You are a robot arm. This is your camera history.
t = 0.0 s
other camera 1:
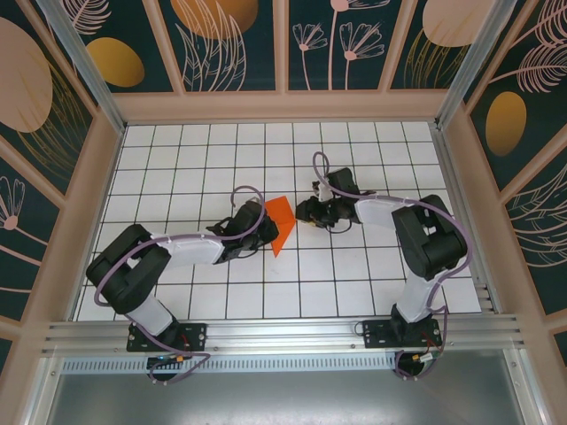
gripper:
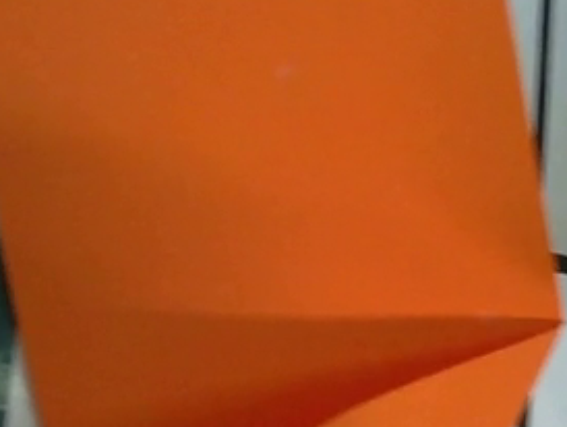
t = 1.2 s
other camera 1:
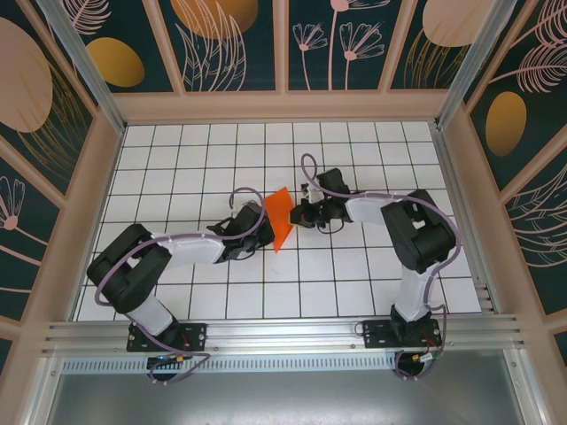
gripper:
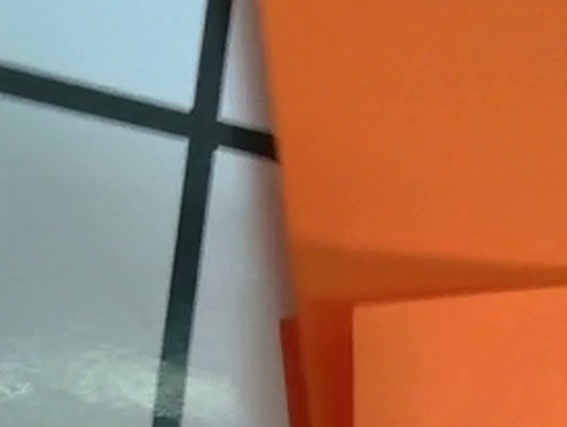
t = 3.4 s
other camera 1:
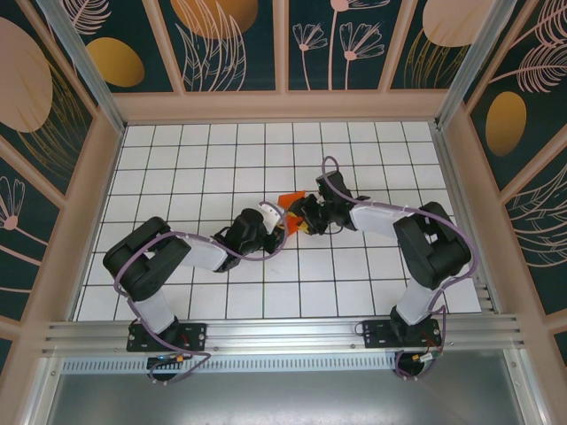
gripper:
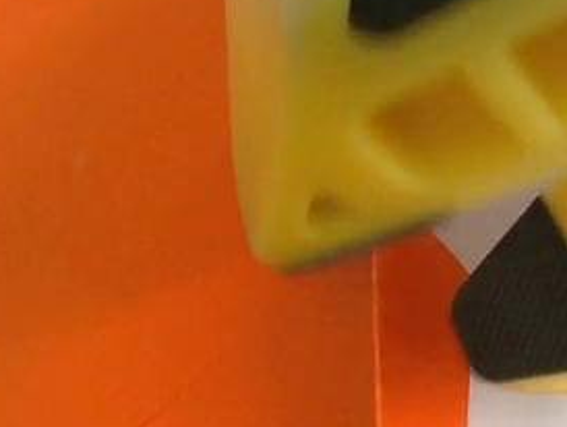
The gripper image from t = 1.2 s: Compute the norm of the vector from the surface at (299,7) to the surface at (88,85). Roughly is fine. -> 0.03 meters or so.
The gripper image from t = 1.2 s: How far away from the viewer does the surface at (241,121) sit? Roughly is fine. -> Close to 0.12 meters.
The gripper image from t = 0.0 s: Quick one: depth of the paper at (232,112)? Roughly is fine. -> That's 0.13 meters.
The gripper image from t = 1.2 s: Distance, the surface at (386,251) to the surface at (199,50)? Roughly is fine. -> Looks like 0.04 meters.
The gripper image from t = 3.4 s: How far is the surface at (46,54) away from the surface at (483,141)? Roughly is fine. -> Close to 0.13 meters.
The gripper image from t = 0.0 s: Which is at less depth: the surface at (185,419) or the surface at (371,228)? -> The surface at (185,419) is in front.
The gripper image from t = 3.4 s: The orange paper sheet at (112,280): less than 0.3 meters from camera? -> Yes
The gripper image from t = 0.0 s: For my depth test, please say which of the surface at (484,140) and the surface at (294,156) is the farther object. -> The farther one is the surface at (484,140).
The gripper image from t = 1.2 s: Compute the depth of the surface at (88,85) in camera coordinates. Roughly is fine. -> Somewhere near 0.11 meters.
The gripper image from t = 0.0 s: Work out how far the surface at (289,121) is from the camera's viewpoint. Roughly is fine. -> About 0.13 meters from the camera.
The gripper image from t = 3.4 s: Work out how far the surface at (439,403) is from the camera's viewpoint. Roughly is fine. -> It's roughly 0.14 meters from the lens.
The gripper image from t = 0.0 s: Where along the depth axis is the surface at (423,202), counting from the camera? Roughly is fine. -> The depth is 0.15 meters.
